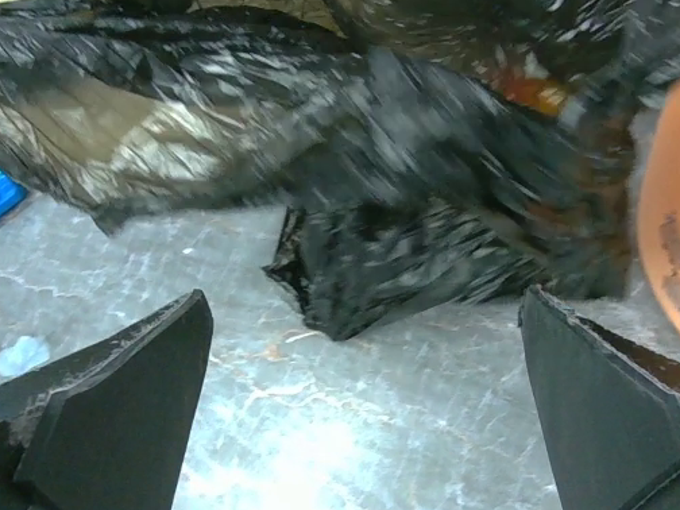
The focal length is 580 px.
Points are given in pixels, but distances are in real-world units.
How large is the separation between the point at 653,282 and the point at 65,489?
31.7 centimetres

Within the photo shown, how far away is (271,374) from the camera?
38.4 cm

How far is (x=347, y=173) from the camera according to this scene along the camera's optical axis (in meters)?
0.206

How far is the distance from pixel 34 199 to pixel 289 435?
30.3 centimetres

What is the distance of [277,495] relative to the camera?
35.3cm

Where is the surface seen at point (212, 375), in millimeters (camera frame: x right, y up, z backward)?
(-84, -80, -394)

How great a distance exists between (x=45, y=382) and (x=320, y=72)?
0.136m

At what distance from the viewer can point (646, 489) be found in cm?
8.2

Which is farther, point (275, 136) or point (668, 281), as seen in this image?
point (668, 281)

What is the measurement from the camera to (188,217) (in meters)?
0.450

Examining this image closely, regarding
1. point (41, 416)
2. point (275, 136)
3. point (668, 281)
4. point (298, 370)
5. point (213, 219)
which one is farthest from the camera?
point (213, 219)

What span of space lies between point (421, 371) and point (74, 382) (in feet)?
0.948

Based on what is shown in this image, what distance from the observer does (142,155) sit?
0.672 feet

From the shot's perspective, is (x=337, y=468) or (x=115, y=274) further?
(x=115, y=274)

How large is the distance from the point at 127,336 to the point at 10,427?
0.043 meters

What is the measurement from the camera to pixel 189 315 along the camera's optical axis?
13.5cm

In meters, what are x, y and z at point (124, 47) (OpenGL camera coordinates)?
(-0.074, 0.071, -0.202)

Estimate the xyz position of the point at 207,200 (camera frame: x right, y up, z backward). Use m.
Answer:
(-0.047, 0.020, -0.210)

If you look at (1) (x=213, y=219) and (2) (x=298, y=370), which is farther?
(1) (x=213, y=219)

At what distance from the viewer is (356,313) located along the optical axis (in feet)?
1.184

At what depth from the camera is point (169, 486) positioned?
12.3cm

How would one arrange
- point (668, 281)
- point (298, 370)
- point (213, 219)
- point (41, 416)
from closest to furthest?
point (41, 416) → point (668, 281) → point (298, 370) → point (213, 219)

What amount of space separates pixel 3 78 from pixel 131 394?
158 mm
